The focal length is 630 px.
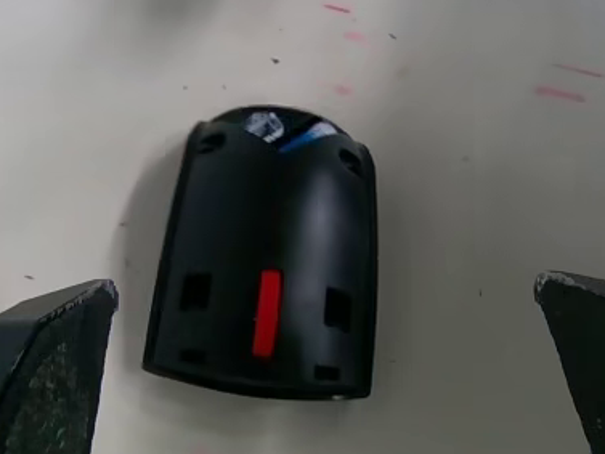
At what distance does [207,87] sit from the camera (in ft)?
0.742

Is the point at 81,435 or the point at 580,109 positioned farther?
the point at 580,109

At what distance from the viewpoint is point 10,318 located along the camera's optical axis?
0.075 m

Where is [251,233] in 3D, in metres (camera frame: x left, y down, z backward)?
(0.014, 0.002, -0.164)

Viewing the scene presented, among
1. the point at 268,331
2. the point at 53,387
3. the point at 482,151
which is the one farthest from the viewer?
the point at 482,151

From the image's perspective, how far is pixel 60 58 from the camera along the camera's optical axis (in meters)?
0.224

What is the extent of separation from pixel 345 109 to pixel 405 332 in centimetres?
8.7

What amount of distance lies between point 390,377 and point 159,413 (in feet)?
0.205

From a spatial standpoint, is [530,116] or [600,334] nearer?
[600,334]

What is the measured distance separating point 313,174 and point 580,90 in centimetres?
13.6

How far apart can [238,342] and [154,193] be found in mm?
69

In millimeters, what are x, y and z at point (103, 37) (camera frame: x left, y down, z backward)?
(75, -72, -234)

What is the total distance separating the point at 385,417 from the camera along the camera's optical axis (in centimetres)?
16.6

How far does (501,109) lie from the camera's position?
240mm

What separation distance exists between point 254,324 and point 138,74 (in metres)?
0.118

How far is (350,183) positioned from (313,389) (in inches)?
2.47

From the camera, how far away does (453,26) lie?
0.877ft

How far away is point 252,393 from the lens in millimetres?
147

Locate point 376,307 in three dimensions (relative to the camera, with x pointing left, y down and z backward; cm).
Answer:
(-2.0, 2.2, -17.8)

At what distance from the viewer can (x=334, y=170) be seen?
0.181 meters

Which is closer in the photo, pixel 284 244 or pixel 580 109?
pixel 284 244

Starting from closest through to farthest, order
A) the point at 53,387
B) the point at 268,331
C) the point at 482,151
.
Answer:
the point at 53,387, the point at 268,331, the point at 482,151

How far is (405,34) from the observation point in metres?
0.260
